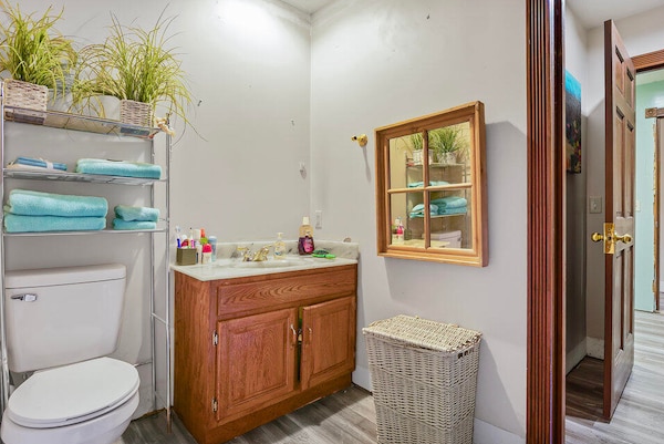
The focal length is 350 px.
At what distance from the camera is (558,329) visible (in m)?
1.49

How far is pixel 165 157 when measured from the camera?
6.46 ft

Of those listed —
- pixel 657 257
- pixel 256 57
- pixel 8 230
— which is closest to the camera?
pixel 8 230

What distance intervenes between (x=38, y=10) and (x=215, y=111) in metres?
0.88

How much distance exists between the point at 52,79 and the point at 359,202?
164 centimetres

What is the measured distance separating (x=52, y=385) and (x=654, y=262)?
5.21 m

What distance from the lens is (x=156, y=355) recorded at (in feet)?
6.44

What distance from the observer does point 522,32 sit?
154cm

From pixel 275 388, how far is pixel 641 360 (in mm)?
2664

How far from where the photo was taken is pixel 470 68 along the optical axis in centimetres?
173

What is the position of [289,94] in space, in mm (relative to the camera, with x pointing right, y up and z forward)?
(-305, 913, 2527)

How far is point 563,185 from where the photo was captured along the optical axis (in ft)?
4.90

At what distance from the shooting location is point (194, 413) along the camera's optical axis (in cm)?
173

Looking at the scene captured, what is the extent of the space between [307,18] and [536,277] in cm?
234

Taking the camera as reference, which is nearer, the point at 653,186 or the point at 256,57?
the point at 256,57

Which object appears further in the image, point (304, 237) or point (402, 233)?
point (304, 237)

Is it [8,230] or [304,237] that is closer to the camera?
[8,230]

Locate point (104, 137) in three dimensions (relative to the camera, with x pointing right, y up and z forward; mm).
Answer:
(-1155, 428, 1795)

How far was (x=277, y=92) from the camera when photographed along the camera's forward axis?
246 cm

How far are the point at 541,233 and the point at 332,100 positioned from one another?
63.1 inches

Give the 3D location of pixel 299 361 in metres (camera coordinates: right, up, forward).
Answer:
(-0.18, -0.76, 1.94)

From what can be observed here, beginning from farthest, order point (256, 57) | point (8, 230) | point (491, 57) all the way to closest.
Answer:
point (256, 57)
point (491, 57)
point (8, 230)

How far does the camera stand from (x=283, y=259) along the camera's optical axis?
2249 mm
